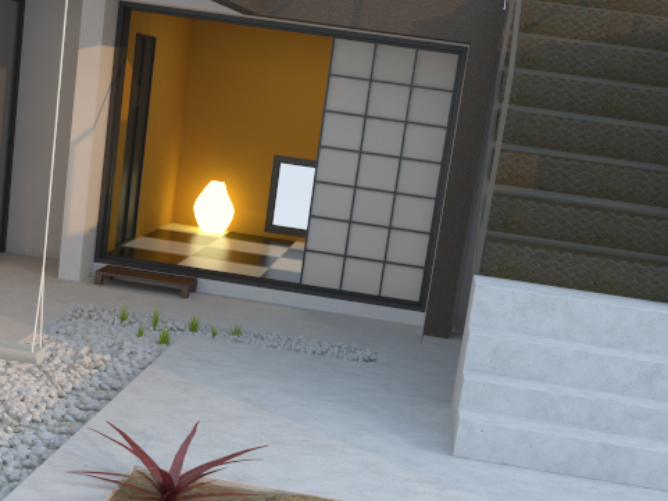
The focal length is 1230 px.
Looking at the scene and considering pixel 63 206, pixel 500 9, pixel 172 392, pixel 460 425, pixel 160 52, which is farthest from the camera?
pixel 160 52

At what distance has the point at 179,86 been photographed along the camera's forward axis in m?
11.7

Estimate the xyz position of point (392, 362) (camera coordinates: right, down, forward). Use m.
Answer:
(0.36, 0.69, 7.50)

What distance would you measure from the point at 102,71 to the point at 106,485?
16.0 ft

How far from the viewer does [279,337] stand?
805cm

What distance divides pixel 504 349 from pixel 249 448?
1.66 metres

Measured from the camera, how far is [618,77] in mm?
7534

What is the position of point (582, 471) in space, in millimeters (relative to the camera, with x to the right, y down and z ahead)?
(1146, 1019, 5627)

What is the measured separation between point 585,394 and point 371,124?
382cm

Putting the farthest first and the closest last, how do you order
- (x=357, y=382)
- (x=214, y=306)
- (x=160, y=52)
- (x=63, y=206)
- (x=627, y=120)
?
(x=160, y=52) → (x=63, y=206) → (x=214, y=306) → (x=627, y=120) → (x=357, y=382)

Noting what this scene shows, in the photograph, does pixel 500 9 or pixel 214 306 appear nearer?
pixel 500 9

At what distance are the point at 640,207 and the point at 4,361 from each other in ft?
11.7

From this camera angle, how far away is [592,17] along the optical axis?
775 cm

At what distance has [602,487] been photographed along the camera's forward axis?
5.51 m

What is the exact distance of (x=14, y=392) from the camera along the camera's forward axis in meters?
5.96

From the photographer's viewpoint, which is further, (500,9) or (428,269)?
(428,269)

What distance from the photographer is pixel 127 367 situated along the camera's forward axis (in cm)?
676

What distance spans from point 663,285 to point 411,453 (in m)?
1.74

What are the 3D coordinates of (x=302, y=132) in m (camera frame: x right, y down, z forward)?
(-0.31, -1.12, 11.93)

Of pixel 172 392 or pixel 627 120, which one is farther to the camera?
pixel 627 120

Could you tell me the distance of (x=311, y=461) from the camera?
17.3 ft

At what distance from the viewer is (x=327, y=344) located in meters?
7.90

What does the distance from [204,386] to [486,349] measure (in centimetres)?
146
